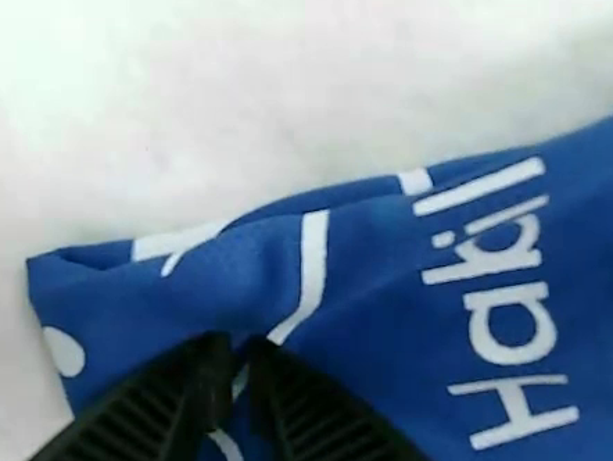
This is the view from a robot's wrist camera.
### The blue shirt at (440, 346) and pixel (441, 278): distance?
A) 0.6 inches B) 1.2 inches C) 5.6 inches D) 2.6 inches
A

### What's the depth to pixel (74, 426)?
A) 3.8 inches B) 2.5 inches
A

### Straight-line distance, pixel (248, 347) to pixel (171, 88)?
A) 2.0 inches B) 1.2 inches
A

### In the actual world, pixel (599, 213) is how far from pixel (567, 338)?
A) 1.0 inches B) 0.5 inches
A

### The blue shirt at (440, 346) — depth?
A) 10.9 inches B) 5.0 inches C) 2.3 inches D) 1.0 inches
B

### How far away does pixel (248, 347) sit from the point where this was shot?
A) 2.9 inches B) 4.8 inches
B

### What's the distance from my viewpoint to pixel (441, 278)?
A) 4.8 inches B) 11.7 inches C) 7.5 inches D) 3.1 inches
A

